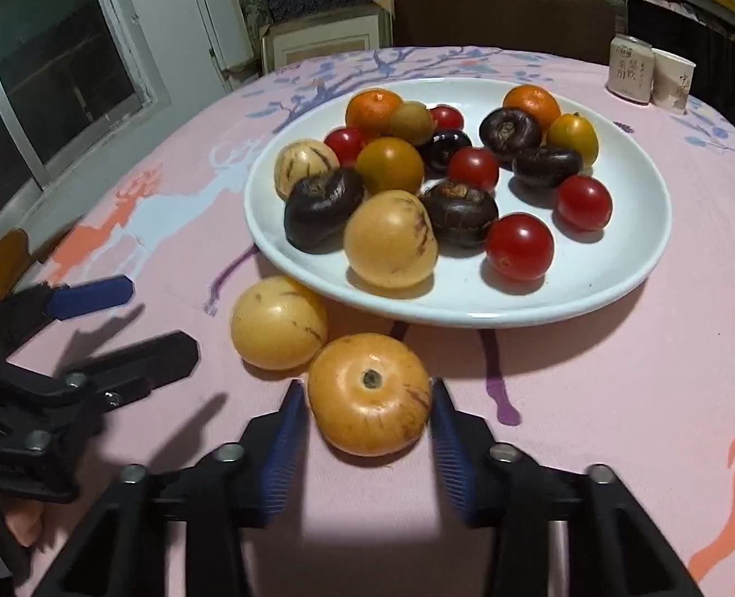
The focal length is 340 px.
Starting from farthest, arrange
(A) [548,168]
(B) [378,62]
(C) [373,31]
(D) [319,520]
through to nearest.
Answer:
1. (C) [373,31]
2. (B) [378,62]
3. (A) [548,168]
4. (D) [319,520]

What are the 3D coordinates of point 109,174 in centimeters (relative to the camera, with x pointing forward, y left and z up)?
(94.4, 97.0, 47.0)

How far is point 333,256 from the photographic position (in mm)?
169

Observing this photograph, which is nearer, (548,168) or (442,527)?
(442,527)

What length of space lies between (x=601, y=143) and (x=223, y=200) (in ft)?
0.965

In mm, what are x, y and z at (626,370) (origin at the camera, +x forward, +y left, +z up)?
(113, -112, -31)

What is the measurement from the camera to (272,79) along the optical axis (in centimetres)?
50.4

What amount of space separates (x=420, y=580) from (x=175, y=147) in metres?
0.489

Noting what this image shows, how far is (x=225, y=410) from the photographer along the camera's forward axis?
0.139 meters

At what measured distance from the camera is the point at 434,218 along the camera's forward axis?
15.3 centimetres

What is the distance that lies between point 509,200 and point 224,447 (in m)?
0.185

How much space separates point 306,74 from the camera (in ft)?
1.560

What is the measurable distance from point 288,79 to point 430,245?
0.521 m

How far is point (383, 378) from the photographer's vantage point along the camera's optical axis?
107 mm

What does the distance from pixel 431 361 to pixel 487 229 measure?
0.214 feet

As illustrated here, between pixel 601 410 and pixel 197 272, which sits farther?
pixel 197 272

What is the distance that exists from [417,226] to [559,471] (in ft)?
0.320

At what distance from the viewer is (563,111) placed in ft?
0.682

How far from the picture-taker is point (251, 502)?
64 millimetres

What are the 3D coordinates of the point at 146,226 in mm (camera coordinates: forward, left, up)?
(255, 199, 65)

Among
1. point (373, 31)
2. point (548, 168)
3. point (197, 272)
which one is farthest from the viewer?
point (373, 31)

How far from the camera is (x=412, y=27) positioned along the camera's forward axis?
990mm

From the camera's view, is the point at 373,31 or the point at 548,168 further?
the point at 373,31
